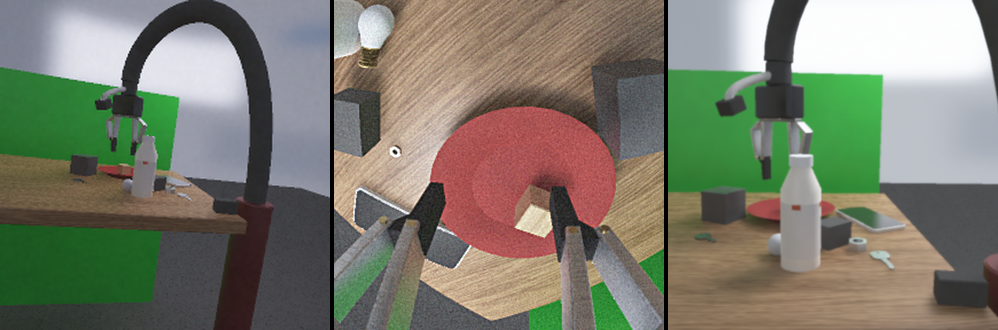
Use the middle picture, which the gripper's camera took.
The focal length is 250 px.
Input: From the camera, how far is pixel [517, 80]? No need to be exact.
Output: Looks like 19 cm.
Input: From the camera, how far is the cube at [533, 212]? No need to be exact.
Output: Looks like 21 cm.
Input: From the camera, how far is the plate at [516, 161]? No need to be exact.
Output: Looks like 22 cm.
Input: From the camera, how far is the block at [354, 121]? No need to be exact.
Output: Looks like 18 cm.
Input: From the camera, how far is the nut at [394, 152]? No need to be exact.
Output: Looks like 23 cm.
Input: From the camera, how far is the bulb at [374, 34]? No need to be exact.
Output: Looks like 15 cm.
